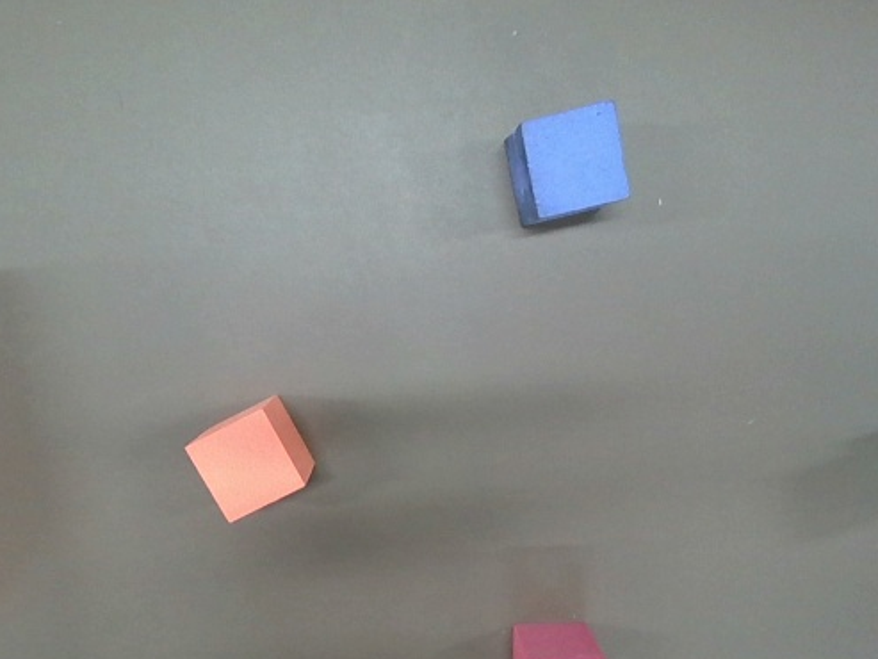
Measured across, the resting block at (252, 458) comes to 75 millimetres.
